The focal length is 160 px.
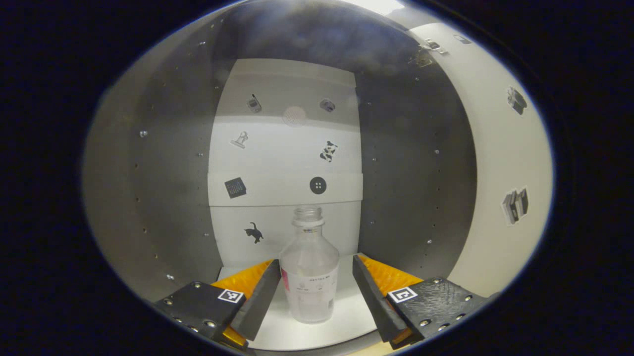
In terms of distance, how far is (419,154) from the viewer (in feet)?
0.784

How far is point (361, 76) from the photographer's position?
1.228 feet

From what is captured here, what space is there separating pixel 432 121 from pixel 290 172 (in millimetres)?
315

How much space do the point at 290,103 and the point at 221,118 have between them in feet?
0.586

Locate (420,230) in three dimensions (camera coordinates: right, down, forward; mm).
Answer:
(192, 104, 230)

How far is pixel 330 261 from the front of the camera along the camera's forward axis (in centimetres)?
13.8

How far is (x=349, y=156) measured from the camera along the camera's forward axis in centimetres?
40.4

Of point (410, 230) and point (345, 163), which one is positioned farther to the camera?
point (345, 163)

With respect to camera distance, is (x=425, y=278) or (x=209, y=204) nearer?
(x=425, y=278)

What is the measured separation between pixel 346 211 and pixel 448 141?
30.4cm

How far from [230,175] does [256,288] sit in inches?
11.20

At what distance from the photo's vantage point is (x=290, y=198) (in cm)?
35.2

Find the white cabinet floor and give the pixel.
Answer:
(346, 321)

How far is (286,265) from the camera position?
0.440 feet

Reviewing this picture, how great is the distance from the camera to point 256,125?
1.085 ft

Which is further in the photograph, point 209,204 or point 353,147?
point 353,147

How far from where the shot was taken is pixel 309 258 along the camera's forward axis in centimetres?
13.4

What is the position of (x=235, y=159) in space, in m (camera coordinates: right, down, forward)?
(-0.177, -0.052, 0.315)
